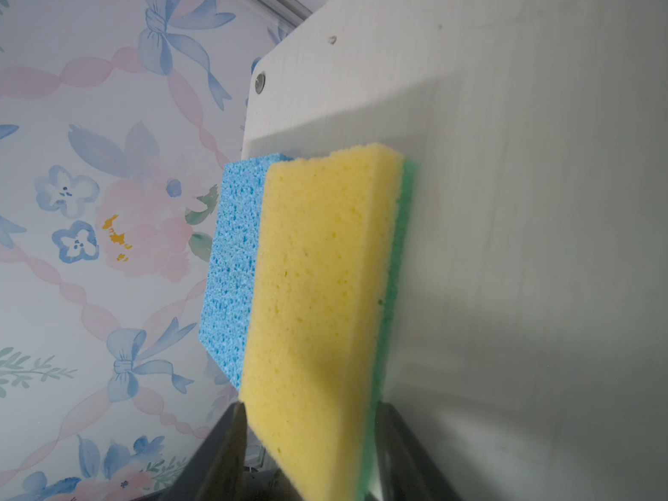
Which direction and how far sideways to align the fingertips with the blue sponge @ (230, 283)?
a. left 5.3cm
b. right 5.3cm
a

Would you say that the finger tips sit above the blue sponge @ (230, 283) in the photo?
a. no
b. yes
a

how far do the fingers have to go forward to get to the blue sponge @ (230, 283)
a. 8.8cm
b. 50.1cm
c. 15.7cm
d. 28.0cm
a

